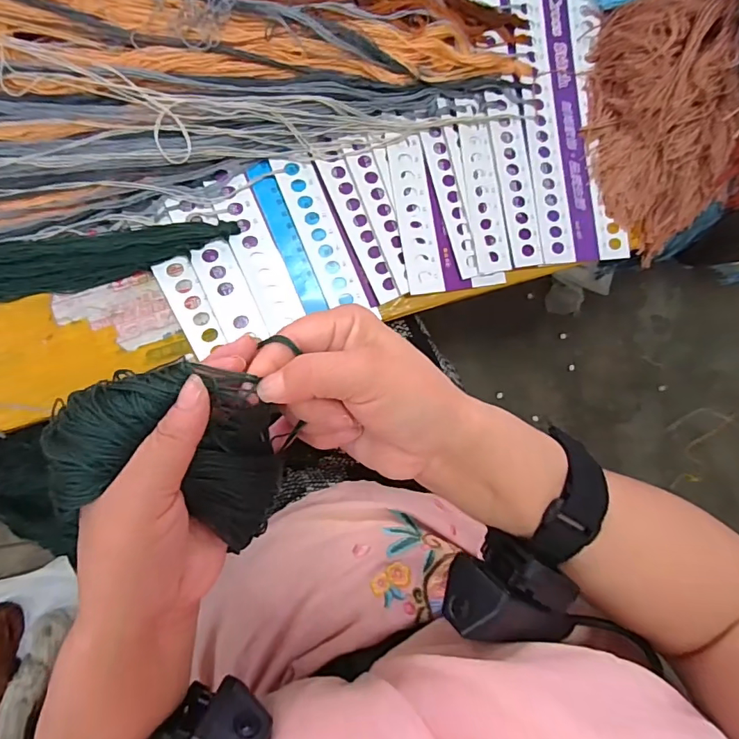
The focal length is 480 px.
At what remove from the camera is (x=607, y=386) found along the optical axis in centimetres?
111.9

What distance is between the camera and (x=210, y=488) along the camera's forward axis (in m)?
0.210

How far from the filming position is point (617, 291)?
1.061 meters

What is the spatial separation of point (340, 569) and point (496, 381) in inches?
31.36

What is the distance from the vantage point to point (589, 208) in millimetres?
413

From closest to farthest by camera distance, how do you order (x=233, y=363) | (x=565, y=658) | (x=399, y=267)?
(x=233, y=363) → (x=565, y=658) → (x=399, y=267)

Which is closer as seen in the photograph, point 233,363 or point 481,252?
point 233,363

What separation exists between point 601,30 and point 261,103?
29.4cm

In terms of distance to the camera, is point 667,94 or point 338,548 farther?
point 667,94

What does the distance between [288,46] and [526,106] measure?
19.7cm

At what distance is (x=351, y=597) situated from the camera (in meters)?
0.315

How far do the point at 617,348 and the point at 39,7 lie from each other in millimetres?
1127

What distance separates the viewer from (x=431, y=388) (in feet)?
0.709

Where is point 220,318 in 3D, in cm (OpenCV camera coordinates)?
(-11.0, -3.8, 34.2)

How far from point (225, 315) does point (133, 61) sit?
18.3 centimetres

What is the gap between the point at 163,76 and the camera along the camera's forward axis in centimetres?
30.5

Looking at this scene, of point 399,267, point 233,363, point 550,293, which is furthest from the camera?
point 550,293

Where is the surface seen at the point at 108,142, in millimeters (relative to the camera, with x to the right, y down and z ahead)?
(-178, -154, 301)

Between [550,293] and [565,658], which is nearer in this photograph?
[565,658]

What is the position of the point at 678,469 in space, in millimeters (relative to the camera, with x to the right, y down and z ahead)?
(657, 210, 1136)

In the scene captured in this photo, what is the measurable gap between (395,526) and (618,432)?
0.934 metres

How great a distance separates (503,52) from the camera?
0.384 m

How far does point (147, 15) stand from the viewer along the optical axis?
0.302m
